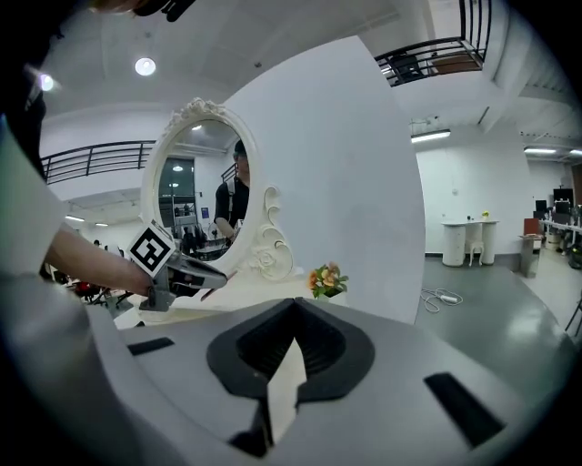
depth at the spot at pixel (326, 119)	19.8 inches
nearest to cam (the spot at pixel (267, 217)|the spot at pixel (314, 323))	the spot at pixel (314, 323)
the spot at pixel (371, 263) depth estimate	19.9 inches
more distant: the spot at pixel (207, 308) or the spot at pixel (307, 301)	the spot at pixel (207, 308)
